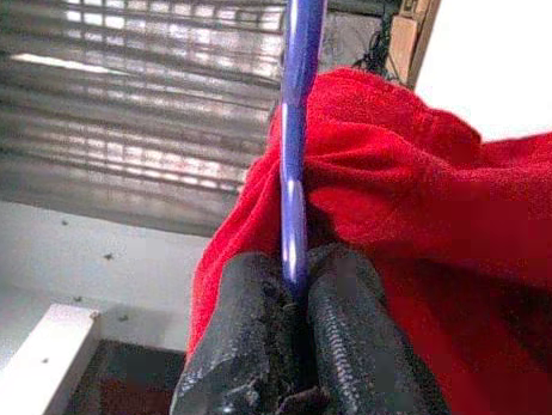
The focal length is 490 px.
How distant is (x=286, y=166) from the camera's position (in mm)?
91

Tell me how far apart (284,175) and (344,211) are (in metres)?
0.02

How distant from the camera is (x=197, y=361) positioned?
64 millimetres

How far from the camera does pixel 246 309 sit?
69 mm

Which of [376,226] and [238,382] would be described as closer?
[238,382]

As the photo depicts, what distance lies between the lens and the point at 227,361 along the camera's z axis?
6.1cm

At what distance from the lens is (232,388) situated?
5.7 cm

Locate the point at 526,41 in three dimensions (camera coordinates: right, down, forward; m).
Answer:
(0.165, -0.109, 0.328)

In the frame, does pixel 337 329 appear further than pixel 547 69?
No

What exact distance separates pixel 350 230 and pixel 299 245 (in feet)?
0.06

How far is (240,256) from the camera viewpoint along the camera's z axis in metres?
0.09

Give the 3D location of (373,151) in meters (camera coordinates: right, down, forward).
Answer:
(0.021, -0.012, 0.104)

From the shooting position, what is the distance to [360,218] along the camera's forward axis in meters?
0.10

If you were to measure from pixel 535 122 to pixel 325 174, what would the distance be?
25.0 centimetres

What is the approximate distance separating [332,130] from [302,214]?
1.24 inches

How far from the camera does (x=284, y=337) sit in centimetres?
6.7

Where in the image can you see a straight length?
(299, 96)
